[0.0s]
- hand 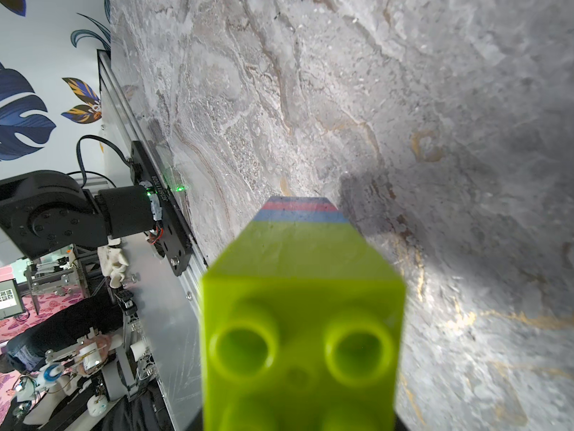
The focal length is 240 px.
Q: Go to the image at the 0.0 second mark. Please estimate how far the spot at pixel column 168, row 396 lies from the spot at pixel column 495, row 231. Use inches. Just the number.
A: 27.3
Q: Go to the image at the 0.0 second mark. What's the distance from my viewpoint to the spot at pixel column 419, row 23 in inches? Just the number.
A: 3.7
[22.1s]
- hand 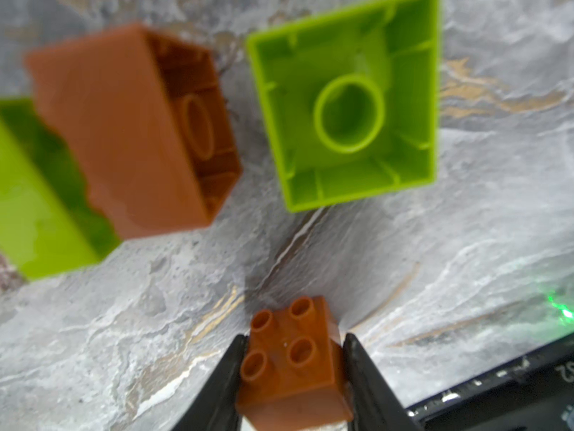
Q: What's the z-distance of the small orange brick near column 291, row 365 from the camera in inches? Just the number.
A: 2.9
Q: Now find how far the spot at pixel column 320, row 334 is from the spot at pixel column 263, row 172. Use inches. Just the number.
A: 2.2
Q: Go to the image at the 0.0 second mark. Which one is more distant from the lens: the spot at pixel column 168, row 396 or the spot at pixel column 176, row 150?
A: spot at pixel column 168, row 396
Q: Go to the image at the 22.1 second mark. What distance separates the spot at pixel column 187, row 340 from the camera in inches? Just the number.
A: 4.4
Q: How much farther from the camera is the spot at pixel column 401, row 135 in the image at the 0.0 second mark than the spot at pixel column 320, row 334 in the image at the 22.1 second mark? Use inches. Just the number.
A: 0.9
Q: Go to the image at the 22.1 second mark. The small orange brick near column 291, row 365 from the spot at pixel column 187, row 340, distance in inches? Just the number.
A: 2.4
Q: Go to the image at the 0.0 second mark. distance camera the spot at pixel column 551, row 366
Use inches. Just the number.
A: 3.4
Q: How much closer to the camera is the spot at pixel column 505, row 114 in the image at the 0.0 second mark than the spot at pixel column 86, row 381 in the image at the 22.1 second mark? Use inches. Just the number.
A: 1.9
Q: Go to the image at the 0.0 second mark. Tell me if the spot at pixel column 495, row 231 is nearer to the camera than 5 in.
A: Yes
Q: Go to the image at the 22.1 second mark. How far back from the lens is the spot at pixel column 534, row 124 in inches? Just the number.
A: 2.6
